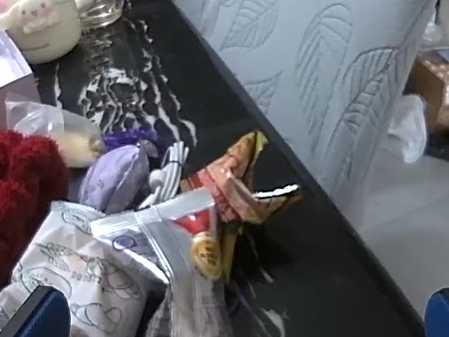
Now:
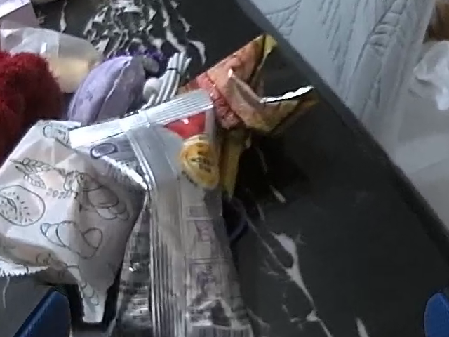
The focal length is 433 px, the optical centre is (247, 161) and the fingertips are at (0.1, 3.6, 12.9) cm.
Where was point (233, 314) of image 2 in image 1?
out of view
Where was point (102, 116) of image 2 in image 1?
[113, 205]
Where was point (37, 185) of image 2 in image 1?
[62, 268]
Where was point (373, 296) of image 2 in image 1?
out of view
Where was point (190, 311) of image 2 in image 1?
out of view
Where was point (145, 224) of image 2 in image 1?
[167, 311]
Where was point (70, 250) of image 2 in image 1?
[98, 329]
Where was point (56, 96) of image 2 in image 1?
[64, 176]
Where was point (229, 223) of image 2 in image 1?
[228, 304]
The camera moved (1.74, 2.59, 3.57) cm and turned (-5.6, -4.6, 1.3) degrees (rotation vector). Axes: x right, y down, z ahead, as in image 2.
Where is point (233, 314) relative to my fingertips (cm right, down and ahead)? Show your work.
Same point in image 1: out of view, so can't triangulate
Depth ≈ 16.1 cm
Right of the camera ≈ -0.6 cm
Down from the camera ≈ 5.9 cm
From the fingertips = (right, down, depth) - fingertips = (-0.6, 5.9, 16.1) - (0.1, 3.6, 12.9) = (-0.7, 2.3, 3.2) cm
If I closed now, would that point be between the fingertips? no
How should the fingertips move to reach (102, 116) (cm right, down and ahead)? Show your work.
Same point in image 1: (113, 205)
Lens distortion: small
Without the rotation = (113, 205) rotated by (5.6, 4.6, -1.3) degrees = (151, 165)
Parallax in x = 151 - 102 = 49 px
Pixels from centre = 151 - 247 = -96 px
Depth = (focal length × move right - pixels from centre × move ahead) / parallax = (433 × 1.74 - (-96) × 3.57) / 49 = (753.42 - (-342.72)) / 49 = 1096.14 / 49 = 22.4 cm
Right of the camera ≈ -7.9 cm
Down from the camera ≈ -2.4 cm
From the fingertips = (right, down, depth) - fingertips = (-7.9, -2.4, 22.4) - (0.1, 3.6, 12.9) = (-8.0, -6.0, 9.5) cm
If I closed now, would that point be between the fingertips? no
